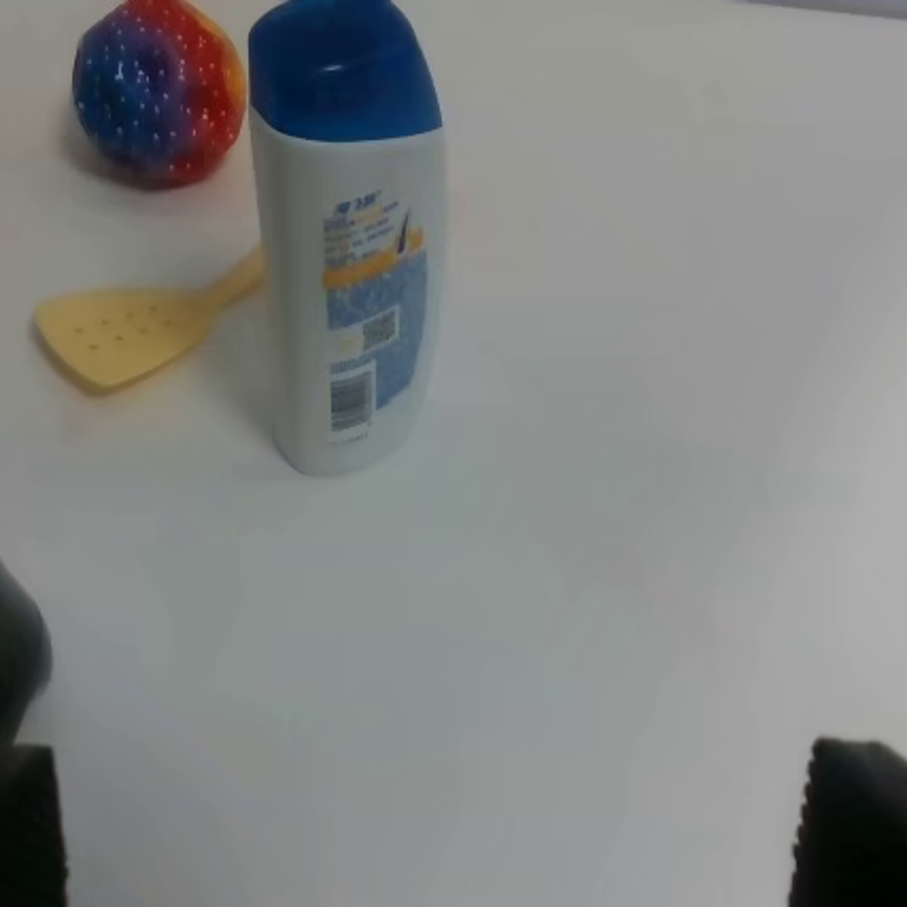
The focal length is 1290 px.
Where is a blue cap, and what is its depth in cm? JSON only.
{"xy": [338, 73], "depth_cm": 33.0}
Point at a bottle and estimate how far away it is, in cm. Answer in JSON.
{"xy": [349, 143], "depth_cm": 33.8}
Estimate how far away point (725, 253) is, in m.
0.532
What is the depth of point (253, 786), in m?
0.383
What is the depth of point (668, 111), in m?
0.584
